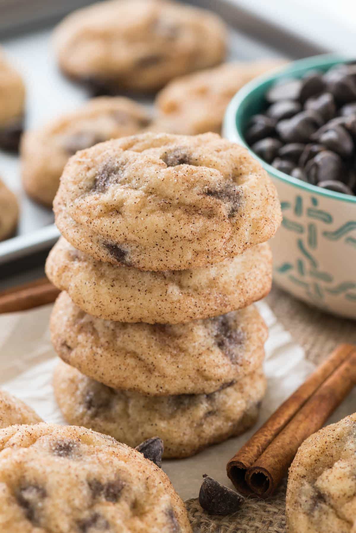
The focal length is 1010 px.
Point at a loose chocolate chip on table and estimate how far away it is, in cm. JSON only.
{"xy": [218, 498], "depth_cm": 29.8}
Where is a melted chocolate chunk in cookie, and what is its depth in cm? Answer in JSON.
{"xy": [31, 501], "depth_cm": 25.3}
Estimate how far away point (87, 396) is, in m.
0.333
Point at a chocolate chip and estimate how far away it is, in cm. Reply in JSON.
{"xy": [227, 336], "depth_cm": 32.2}
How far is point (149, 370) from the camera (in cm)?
31.0
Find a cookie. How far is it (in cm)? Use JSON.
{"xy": [165, 201], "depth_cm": 28.5}
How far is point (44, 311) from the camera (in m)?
0.390
